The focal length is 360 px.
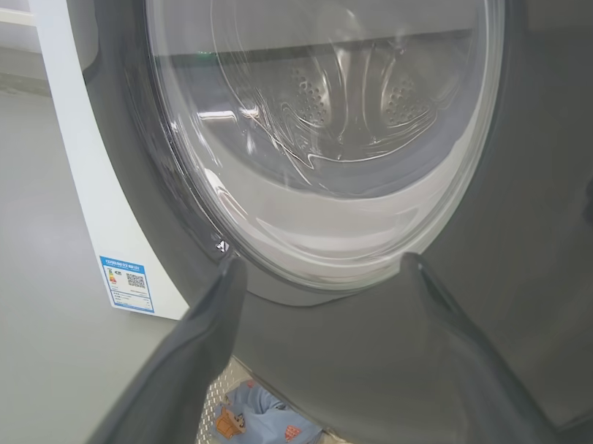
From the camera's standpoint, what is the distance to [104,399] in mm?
516

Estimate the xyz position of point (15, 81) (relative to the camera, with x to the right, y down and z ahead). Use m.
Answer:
(-0.939, -0.473, 1.276)

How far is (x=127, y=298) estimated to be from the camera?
1.940 feet

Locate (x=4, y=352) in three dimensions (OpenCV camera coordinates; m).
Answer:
(-0.432, 0.195, 0.561)

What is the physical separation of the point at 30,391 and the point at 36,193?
538 mm

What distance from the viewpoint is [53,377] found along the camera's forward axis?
537mm

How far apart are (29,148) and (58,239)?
0.45 m

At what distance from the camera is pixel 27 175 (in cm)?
94.7

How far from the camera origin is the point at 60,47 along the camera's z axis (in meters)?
0.38

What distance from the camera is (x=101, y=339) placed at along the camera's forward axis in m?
0.59

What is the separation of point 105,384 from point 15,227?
0.46 meters

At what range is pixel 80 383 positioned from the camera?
53.2 cm

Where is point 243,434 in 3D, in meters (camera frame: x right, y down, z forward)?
(-0.063, 0.254, 0.430)

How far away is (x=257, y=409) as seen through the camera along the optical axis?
0.45 meters

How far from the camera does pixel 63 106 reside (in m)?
0.42

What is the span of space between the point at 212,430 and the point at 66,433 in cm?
19.0
